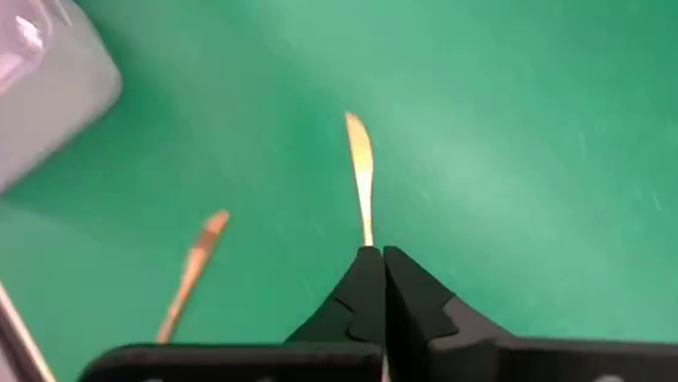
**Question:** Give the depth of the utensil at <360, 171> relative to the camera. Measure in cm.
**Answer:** 28.2 centimetres.

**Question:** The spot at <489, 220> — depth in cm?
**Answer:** 25.7 centimetres.

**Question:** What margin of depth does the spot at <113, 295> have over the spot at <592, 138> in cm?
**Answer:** 5.5 centimetres.

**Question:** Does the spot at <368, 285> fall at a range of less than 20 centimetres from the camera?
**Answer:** Yes.

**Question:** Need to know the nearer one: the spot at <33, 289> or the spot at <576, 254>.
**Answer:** The spot at <576, 254>.

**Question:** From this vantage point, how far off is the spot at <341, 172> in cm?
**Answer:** 28.5 centimetres.

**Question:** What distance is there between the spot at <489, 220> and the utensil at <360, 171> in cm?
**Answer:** 9.3 centimetres.

